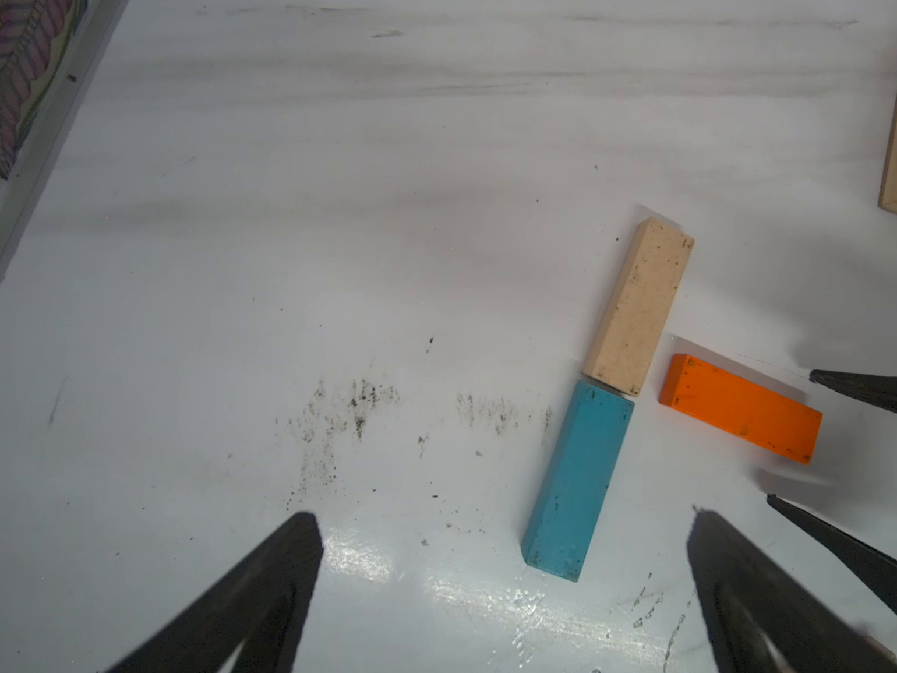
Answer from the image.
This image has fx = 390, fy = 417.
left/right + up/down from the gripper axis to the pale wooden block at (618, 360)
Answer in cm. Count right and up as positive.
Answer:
(5.9, -2.5)
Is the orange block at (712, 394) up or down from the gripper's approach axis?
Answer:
down
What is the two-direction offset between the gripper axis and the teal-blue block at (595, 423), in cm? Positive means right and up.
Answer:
(4.6, -5.0)
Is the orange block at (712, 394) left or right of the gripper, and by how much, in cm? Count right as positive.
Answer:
11.1
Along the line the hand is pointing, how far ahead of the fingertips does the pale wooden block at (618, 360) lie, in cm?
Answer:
11.1
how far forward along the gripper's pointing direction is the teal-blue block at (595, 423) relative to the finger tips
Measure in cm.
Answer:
9.4
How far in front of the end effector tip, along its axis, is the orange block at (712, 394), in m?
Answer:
0.108
